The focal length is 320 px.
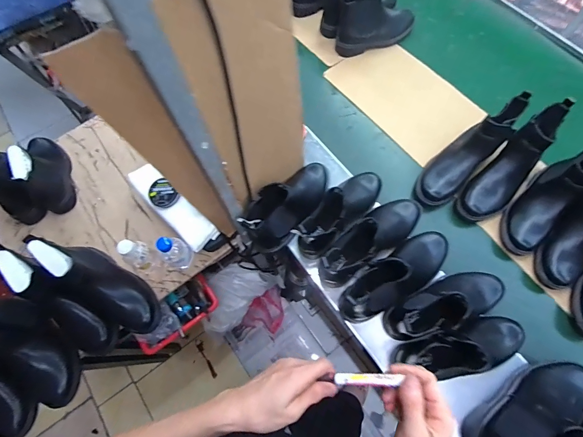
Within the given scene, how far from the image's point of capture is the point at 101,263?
28.69 inches

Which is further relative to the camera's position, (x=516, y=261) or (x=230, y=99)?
(x=516, y=261)

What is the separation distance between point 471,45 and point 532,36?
166 mm

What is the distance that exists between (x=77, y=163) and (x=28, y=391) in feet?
1.936

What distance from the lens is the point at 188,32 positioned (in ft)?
0.959

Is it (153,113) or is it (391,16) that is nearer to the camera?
(153,113)

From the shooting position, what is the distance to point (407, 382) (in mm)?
333

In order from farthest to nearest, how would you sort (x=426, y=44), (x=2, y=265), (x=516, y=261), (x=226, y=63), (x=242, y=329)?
(x=242, y=329) > (x=426, y=44) > (x=516, y=261) > (x=2, y=265) > (x=226, y=63)

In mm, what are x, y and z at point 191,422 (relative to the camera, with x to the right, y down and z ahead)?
(-110, 224, 352)

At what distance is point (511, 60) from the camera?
3.159 ft

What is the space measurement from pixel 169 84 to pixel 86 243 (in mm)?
674

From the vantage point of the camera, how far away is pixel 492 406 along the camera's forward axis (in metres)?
0.570

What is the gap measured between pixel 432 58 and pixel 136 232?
3.432 ft

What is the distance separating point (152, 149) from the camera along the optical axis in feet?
1.378

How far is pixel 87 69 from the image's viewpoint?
0.911ft

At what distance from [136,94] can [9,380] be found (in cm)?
70.3

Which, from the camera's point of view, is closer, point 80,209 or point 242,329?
point 80,209

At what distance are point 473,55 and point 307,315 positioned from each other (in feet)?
3.815

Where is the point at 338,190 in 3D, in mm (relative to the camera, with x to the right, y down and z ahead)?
(89, -53, 612)

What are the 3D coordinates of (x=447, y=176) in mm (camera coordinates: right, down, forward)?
(368, -99, 759)

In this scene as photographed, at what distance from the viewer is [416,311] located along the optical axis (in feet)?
1.714

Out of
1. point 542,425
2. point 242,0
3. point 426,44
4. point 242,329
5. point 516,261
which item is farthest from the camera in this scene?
point 242,329

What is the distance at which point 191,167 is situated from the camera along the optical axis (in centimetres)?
50.9
